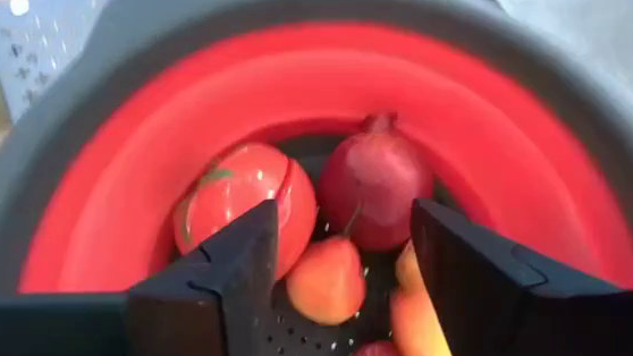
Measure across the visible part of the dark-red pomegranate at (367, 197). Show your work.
True size ≈ 4.5 cm
Opposite edges: (334, 229), (417, 150)
Size in pixels = √((417 − 334)² + (229 − 150)²) = 115 px
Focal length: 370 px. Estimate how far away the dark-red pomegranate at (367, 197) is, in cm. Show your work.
Distance from the camera = focal length × true size / size in pixels = 370 × 4.5 / 115 = 14.5 cm
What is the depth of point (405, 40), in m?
0.144
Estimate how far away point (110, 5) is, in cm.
11.9
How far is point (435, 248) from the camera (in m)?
0.089
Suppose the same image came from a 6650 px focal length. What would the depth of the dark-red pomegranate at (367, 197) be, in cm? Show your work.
Distance from the camera = focal length × true size / size in pixels = 6650 × 4.5 / 115 = 260.2 cm
